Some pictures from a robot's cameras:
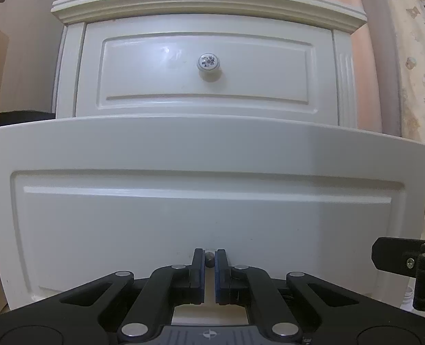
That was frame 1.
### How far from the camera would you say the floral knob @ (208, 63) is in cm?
34.4 cm

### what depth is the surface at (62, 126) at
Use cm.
14.0 cm

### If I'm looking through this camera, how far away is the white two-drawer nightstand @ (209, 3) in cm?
33.8 cm

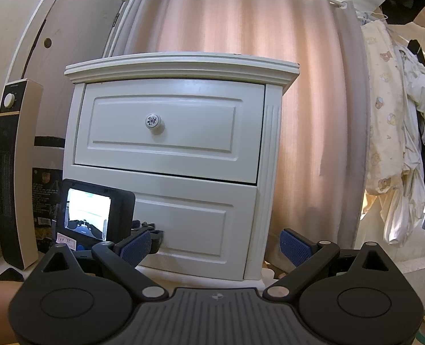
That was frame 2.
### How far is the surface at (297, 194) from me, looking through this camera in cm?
84.4 cm

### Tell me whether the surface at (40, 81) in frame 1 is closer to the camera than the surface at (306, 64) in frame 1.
no

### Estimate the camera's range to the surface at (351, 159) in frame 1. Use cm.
14.8 cm

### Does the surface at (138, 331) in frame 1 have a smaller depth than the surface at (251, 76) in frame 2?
yes

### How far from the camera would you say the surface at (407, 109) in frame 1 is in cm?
73.4 cm

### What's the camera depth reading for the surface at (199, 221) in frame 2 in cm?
38.2 cm

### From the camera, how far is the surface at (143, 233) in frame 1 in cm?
14.9 cm

